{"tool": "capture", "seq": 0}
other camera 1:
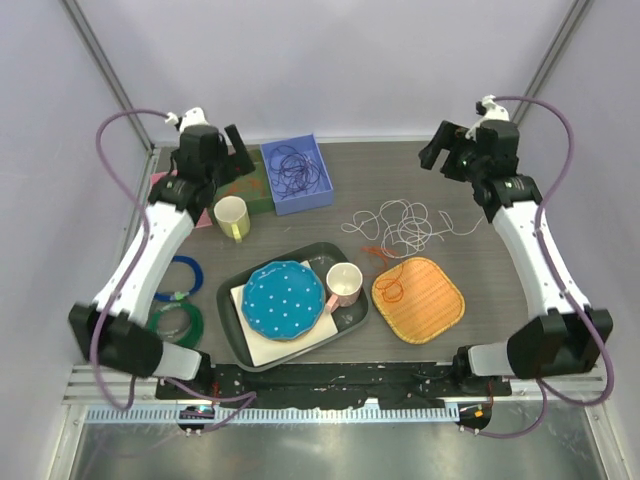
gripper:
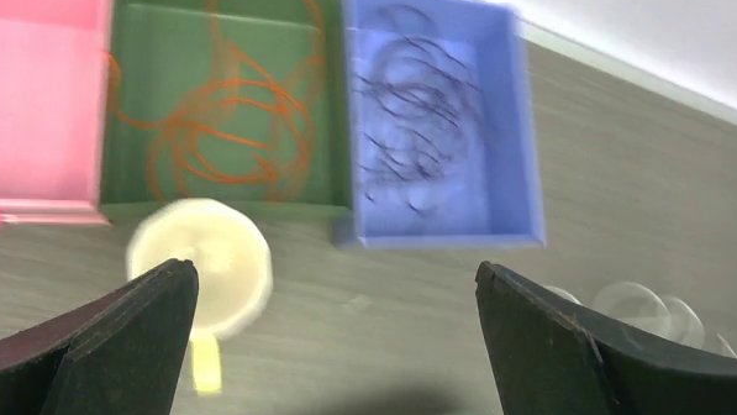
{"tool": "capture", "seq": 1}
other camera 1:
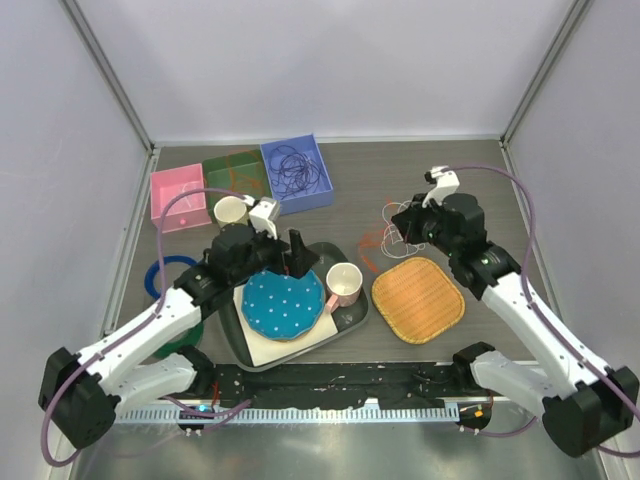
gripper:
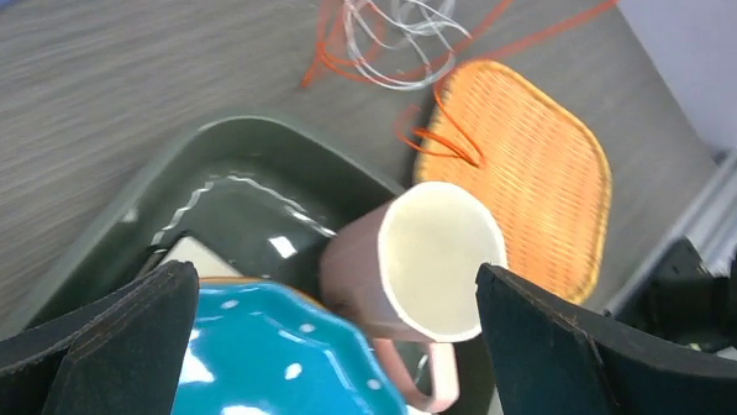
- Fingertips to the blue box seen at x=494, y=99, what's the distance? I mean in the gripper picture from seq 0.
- 38.6 cm
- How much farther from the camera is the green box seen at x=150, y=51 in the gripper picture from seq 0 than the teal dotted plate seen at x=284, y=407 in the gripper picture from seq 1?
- 16.9 cm
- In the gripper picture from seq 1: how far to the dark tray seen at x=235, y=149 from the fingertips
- 18.0 cm
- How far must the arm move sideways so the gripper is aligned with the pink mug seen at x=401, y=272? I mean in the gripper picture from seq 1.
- right 3.3 cm
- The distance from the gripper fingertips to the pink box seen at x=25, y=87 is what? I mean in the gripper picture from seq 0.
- 35.9 cm
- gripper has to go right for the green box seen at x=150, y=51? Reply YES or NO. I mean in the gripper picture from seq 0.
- NO
